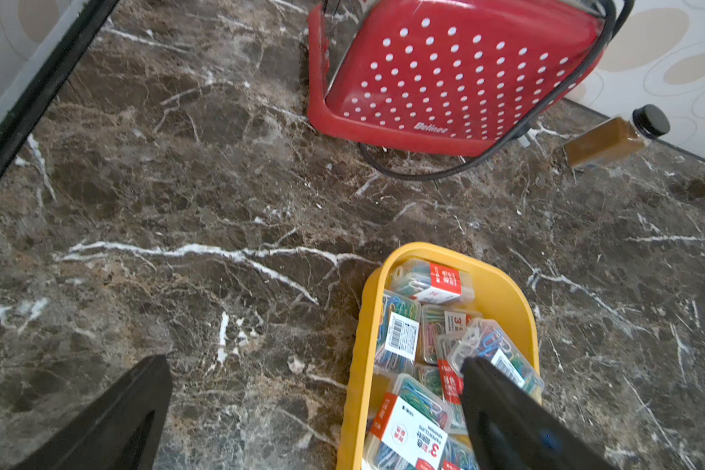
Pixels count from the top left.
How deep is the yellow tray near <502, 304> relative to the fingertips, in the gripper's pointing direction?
About 16.7 centimeters along the axis.
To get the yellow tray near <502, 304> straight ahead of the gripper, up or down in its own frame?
Move down.
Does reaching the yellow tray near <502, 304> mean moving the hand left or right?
From what I can see, right.
